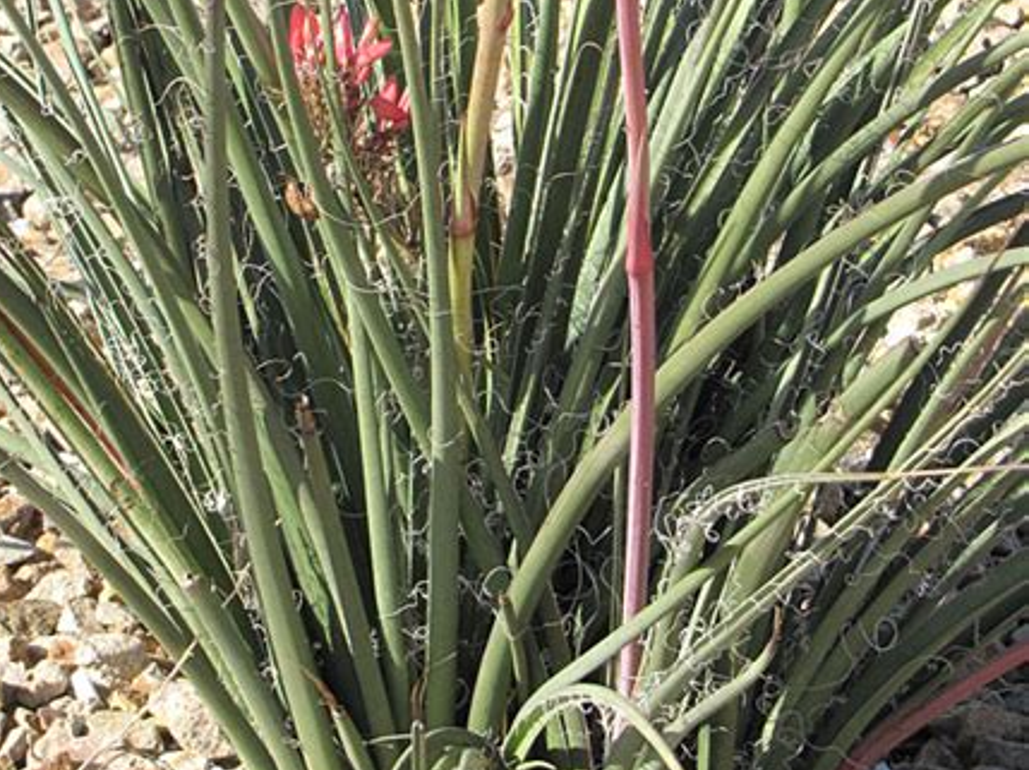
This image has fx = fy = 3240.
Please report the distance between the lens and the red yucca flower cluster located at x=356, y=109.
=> 1.3 m.
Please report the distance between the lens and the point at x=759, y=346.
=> 1.3 m.
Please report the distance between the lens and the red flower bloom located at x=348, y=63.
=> 1.3 m.
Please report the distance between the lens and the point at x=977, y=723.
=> 1.4 m.
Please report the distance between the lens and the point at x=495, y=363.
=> 1.3 m.
